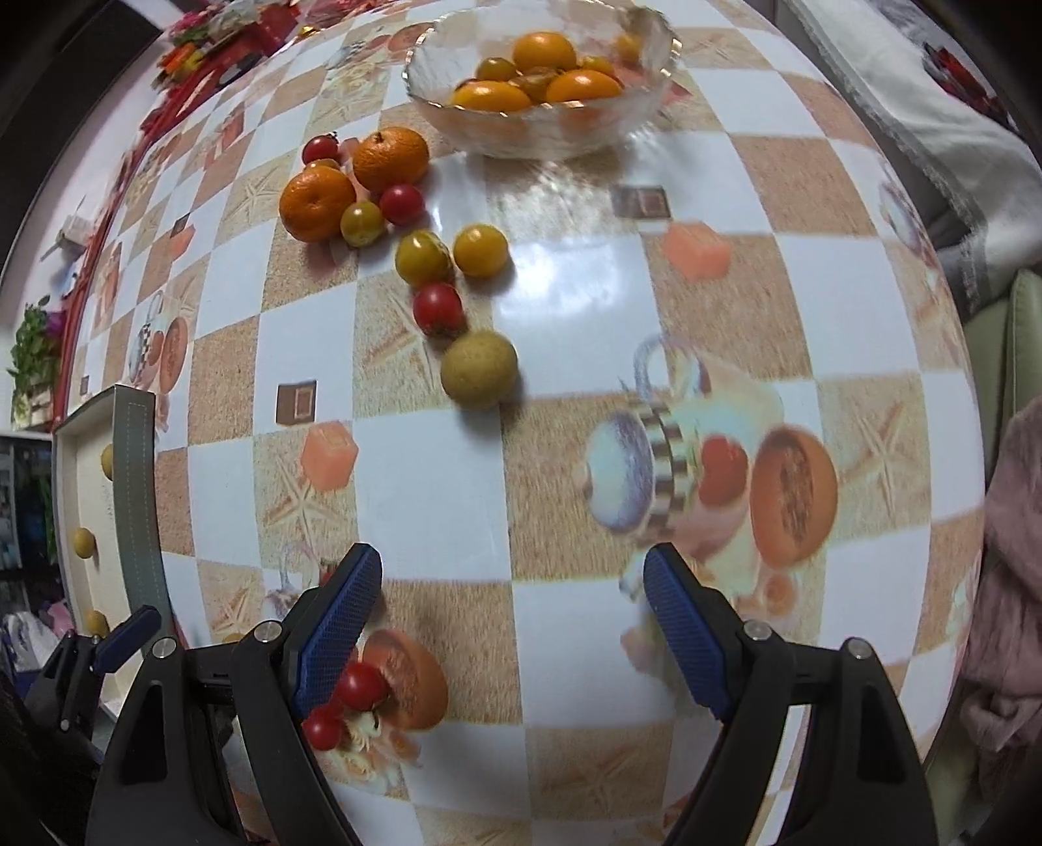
Depth of the red tomato from the viewer (metres)? No need to be exact. Format: JSON
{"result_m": 0.14}
Before the grasp: does the pale round fruit fit within a 0.01 meters grip aperture? Format: JSON
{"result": false}
